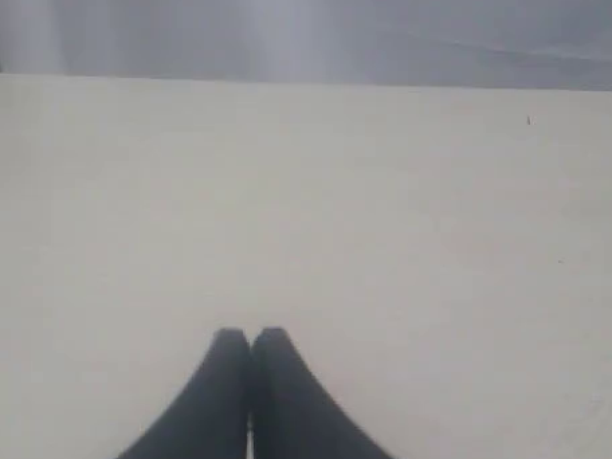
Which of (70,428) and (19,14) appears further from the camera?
(19,14)

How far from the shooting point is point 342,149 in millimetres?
556

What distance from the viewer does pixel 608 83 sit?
0.969m

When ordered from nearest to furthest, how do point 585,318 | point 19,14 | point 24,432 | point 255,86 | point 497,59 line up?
1. point 24,432
2. point 585,318
3. point 255,86
4. point 19,14
5. point 497,59

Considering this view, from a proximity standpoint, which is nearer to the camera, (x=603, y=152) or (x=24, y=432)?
(x=24, y=432)

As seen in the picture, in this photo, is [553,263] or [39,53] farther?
[39,53]

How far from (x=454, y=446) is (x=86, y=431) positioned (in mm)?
174

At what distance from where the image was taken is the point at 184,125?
22.98 inches

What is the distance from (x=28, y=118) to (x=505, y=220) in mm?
416

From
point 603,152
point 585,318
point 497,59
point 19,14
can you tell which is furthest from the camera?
point 497,59

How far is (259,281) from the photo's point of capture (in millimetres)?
410

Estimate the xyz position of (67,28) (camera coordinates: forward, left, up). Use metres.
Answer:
(0.861, 0.319, 0.269)

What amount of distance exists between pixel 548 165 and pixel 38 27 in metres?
0.651

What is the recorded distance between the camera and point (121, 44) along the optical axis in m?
0.896

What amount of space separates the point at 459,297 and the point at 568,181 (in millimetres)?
176

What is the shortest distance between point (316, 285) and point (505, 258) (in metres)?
0.127

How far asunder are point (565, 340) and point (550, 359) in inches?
0.74

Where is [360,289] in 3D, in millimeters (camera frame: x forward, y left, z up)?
(409, -33, -36)

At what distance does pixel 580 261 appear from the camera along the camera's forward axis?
1.437 ft

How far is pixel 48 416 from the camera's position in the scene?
321 millimetres

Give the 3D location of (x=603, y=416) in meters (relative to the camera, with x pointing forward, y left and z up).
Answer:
(0.336, -0.142, -0.090)

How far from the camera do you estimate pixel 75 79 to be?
2.177 ft

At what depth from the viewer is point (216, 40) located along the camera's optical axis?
0.897m
